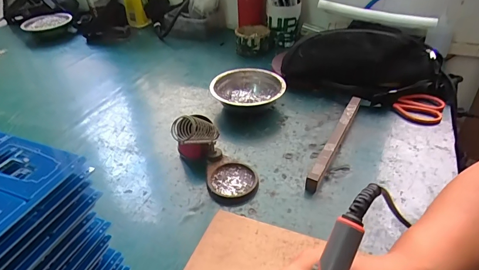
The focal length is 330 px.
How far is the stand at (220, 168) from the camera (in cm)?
42.0
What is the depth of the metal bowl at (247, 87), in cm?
57.3
